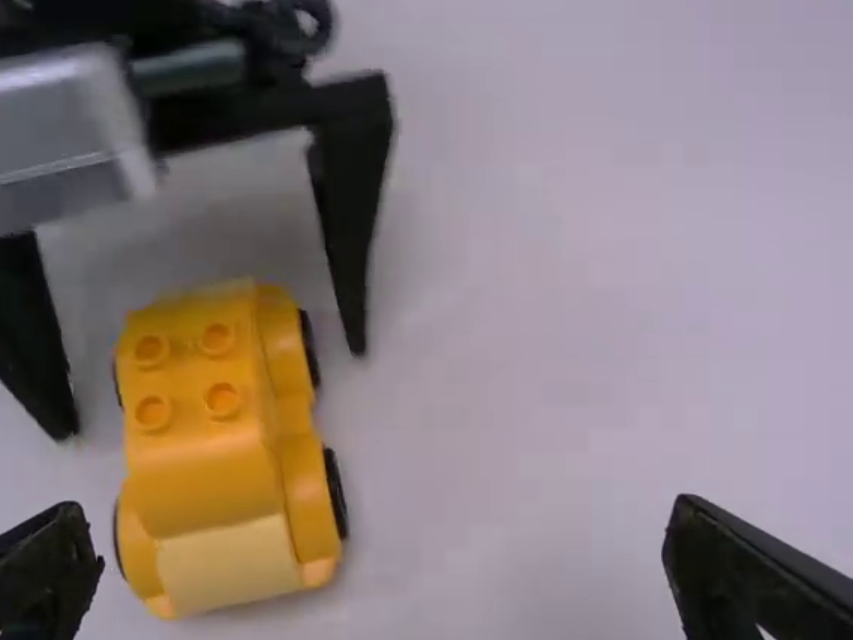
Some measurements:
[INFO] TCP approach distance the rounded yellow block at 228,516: 1.5 inches
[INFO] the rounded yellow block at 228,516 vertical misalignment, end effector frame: 1.3 inches down
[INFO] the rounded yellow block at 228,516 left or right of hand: Left
